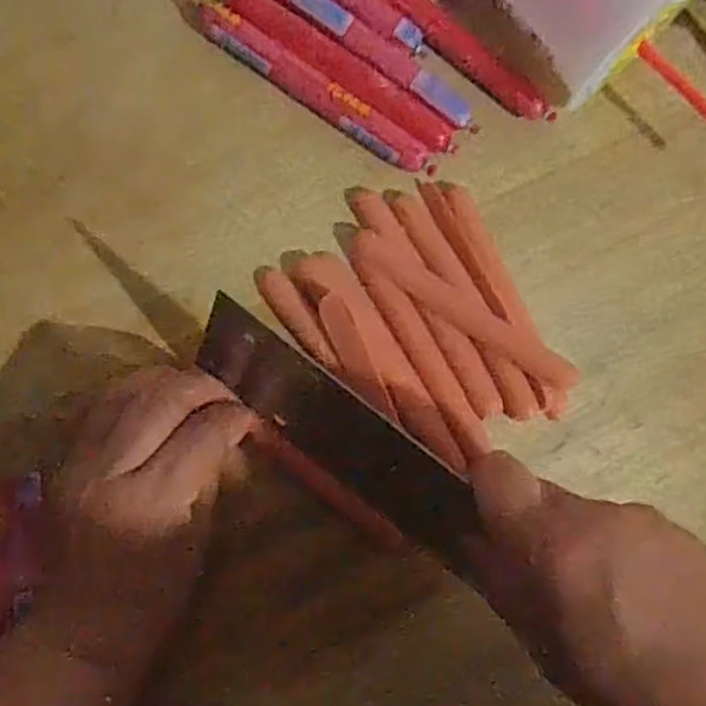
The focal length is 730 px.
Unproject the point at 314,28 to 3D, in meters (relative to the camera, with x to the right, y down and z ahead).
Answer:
(-0.019, -0.160, 0.366)

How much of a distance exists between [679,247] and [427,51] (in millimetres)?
173

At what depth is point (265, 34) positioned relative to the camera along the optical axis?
1.182 ft

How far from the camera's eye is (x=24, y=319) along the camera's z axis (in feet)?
1.135

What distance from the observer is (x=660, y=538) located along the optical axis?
262 mm

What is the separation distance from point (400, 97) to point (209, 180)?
4.14 inches

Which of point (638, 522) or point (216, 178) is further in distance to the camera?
point (216, 178)

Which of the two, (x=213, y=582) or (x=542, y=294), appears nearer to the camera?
(x=213, y=582)

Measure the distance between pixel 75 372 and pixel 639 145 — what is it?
319 mm

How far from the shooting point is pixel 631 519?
0.878 ft

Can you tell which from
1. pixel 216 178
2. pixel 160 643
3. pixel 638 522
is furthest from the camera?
pixel 216 178

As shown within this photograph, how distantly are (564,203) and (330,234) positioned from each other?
12.7 centimetres

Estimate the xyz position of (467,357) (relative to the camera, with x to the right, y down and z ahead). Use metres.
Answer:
(0.057, 0.003, 0.372)

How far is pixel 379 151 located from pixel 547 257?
104mm

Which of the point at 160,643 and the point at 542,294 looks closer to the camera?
the point at 160,643

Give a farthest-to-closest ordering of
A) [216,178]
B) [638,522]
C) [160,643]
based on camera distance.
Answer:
[216,178], [160,643], [638,522]

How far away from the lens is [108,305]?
0.353 m

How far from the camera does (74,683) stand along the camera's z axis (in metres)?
0.305

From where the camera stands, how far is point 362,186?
37.8cm

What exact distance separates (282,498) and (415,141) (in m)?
0.191

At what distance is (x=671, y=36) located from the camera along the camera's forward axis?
424mm

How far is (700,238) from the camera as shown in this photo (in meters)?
0.414

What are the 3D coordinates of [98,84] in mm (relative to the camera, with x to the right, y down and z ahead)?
(-128, -135, 365)
